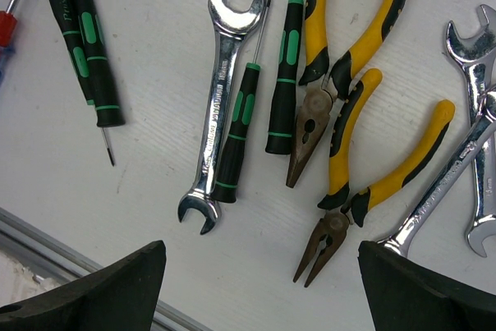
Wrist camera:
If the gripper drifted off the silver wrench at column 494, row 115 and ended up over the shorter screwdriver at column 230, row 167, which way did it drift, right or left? left
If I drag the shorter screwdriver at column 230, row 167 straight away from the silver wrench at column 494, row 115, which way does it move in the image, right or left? left
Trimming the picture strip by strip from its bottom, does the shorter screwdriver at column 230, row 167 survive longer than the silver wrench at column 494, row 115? no
